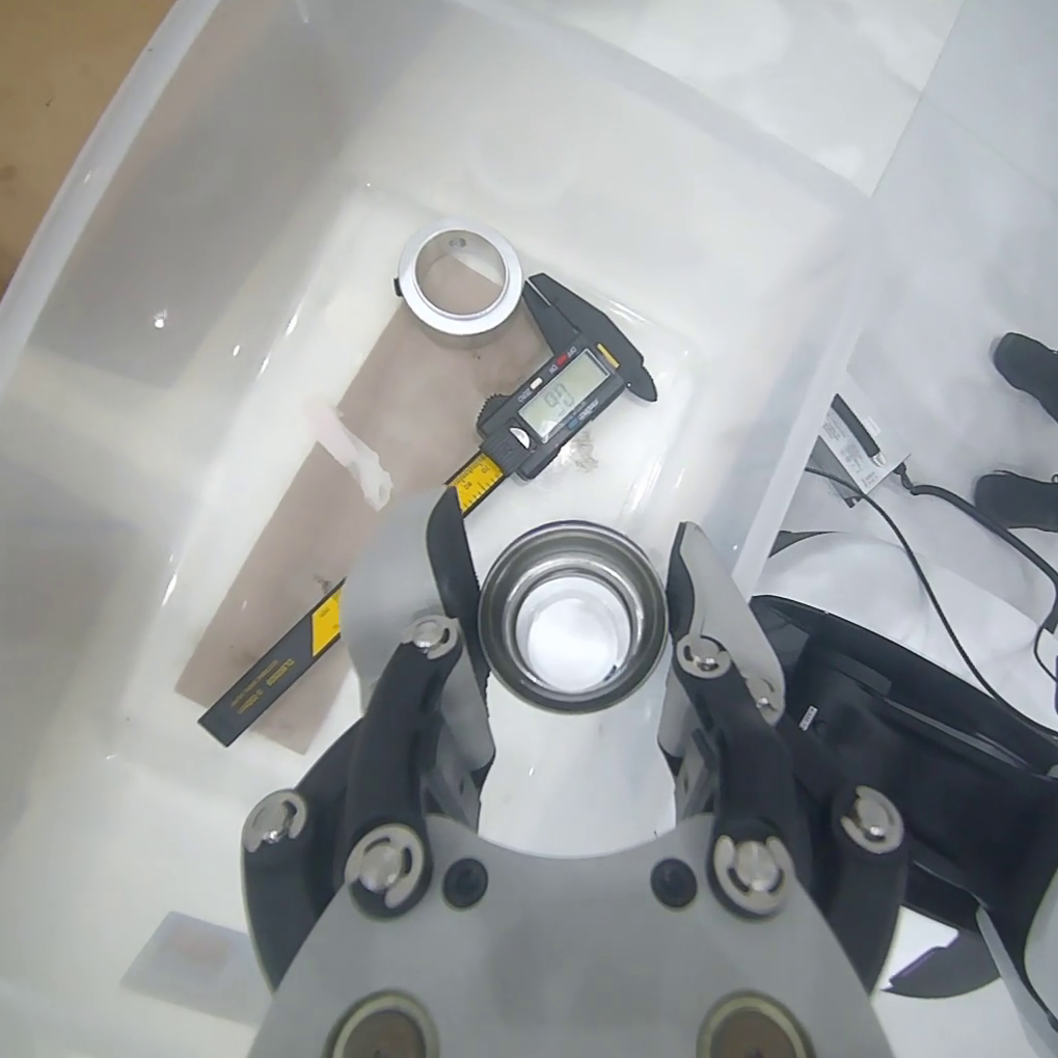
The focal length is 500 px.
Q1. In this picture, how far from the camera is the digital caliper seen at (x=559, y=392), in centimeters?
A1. Approx. 20.5 centimeters

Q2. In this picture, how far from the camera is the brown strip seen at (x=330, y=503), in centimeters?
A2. Approx. 20.7 centimeters

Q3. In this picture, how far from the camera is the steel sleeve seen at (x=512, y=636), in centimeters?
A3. Approx. 11.3 centimeters

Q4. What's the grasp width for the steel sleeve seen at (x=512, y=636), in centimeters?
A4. Approx. 4.3 centimeters

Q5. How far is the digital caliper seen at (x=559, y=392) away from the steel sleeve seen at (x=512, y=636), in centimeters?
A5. Approx. 12.3 centimeters

